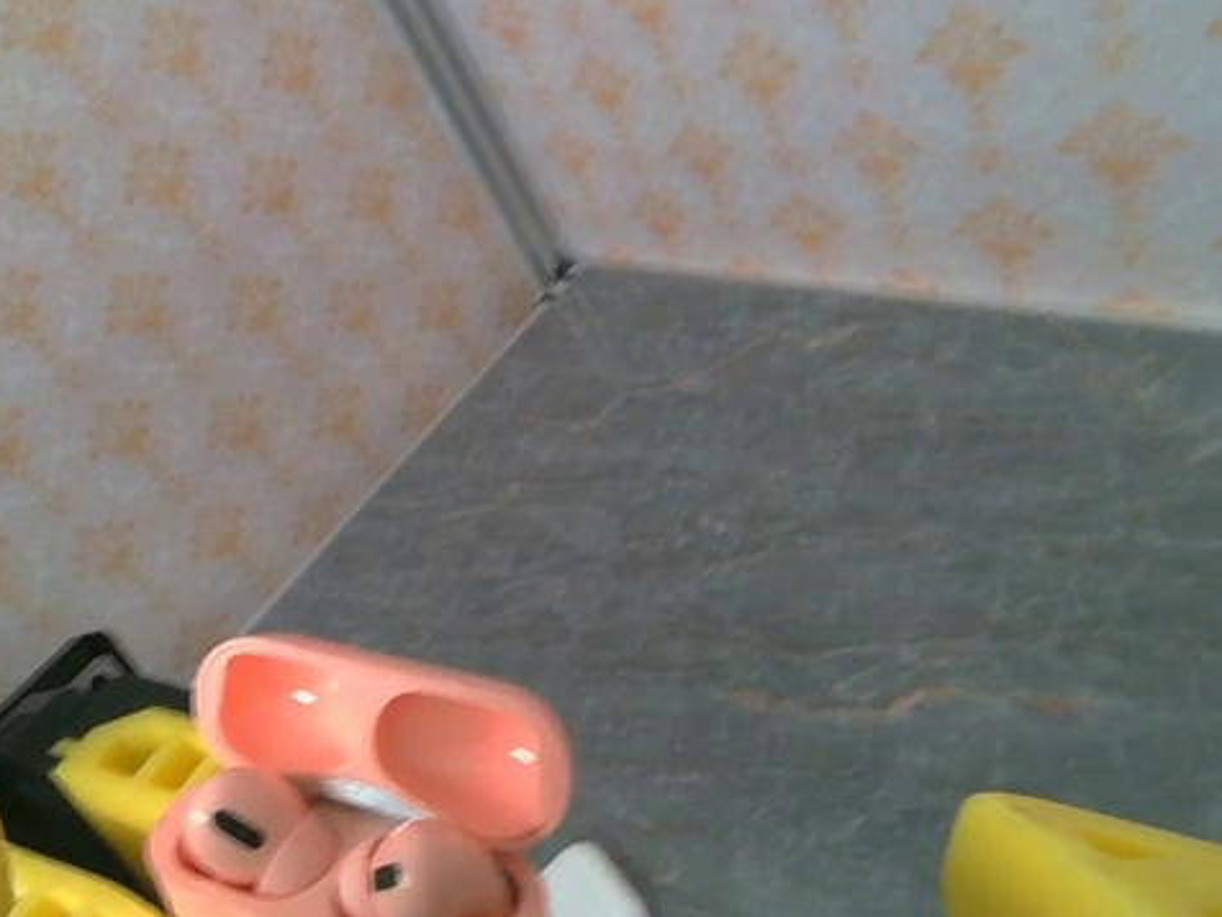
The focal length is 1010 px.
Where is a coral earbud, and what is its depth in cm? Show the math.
Pixel: (252, 836)
Opposite edges: (185, 807), (333, 857)
Size in pixels = √((333 - 185)² + (857 - 807)²) = 156 px
Physical size ≈ 2.2 cm
Depth = focal length × physical size / size in pixels = 1010 × 2.2 / 156 = 14.2 cm
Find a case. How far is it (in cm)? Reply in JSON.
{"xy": [465, 746], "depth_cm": 14.3}
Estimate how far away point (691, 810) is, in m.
0.497
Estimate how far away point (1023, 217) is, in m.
0.604
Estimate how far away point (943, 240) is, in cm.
65.5
